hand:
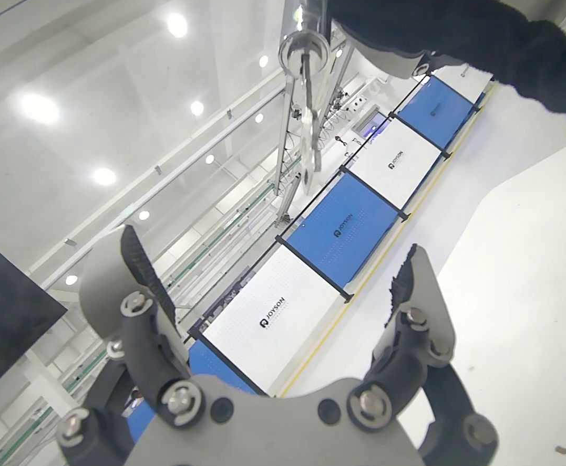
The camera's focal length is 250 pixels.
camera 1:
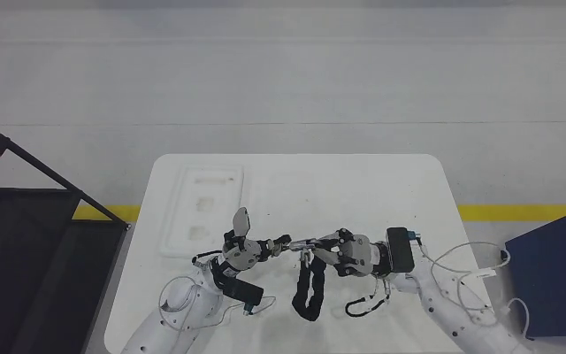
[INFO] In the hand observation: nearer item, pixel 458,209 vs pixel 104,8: pixel 458,209
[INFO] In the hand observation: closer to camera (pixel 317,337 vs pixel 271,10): pixel 317,337
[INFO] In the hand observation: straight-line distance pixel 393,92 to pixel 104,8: 5.86 m
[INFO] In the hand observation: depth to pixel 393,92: 5.93 m
